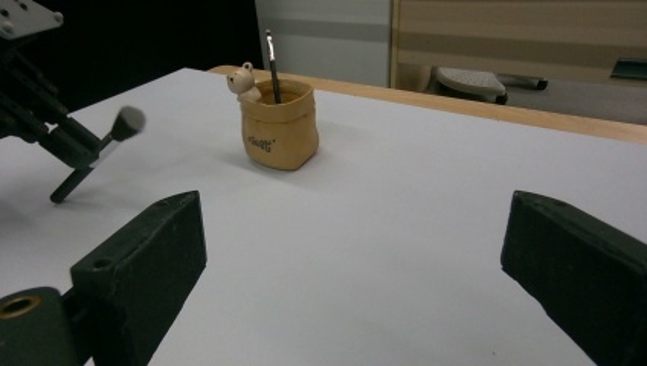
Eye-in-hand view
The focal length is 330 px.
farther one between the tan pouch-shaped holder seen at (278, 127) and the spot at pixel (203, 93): The spot at pixel (203, 93)
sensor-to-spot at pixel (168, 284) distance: 7.1 cm
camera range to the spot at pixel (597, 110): 166.1 cm
